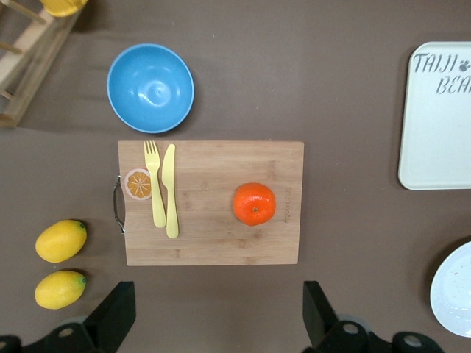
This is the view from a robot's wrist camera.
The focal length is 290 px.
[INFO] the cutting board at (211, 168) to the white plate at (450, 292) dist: 56.8 cm.
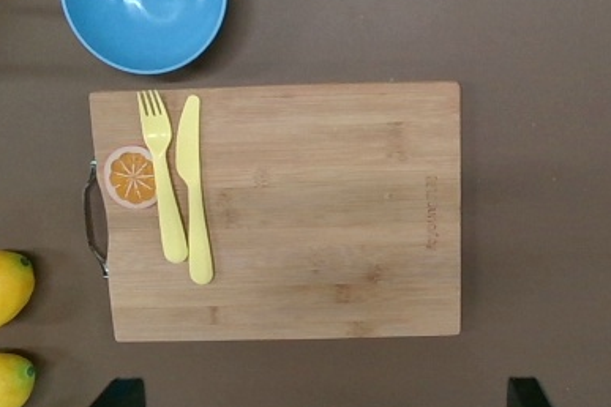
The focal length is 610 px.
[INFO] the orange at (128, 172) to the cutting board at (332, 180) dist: 18.5 cm.
